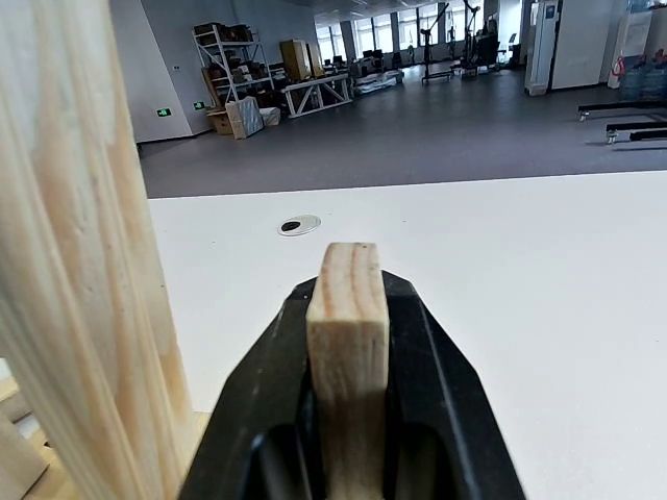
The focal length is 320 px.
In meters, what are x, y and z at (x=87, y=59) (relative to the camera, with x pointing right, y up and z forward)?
(-0.050, 0.040, 0.061)

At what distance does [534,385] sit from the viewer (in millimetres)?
188

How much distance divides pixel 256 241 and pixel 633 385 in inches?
14.70

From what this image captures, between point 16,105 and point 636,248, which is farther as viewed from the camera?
point 636,248

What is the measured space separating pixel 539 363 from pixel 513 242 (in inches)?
5.79

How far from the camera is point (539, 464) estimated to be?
0.507 ft

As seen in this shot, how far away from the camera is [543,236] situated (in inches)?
12.21

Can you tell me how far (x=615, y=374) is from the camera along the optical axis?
185mm

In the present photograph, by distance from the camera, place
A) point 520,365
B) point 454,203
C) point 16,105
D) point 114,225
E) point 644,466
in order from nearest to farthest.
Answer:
point 16,105 → point 114,225 → point 644,466 → point 520,365 → point 454,203

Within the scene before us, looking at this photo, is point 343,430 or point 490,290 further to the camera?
point 490,290

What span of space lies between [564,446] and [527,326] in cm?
8.3

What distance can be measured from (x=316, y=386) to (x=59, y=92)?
7.2cm

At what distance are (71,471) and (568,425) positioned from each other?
210 millimetres

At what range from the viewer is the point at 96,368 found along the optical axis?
7.5 cm

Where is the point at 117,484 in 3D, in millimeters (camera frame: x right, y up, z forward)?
(-63, -60, 86)

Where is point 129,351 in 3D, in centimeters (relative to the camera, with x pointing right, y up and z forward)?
(-5.6, -2.3, 8.3)

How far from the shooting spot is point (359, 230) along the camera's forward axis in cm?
38.3

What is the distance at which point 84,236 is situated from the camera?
6.8 cm

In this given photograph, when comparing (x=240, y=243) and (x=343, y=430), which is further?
(x=240, y=243)

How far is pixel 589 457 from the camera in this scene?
6.02 inches

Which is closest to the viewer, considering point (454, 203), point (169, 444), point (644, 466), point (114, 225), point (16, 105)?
point (16, 105)

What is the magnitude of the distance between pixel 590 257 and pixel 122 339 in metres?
0.332

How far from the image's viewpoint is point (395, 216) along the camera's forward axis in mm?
398
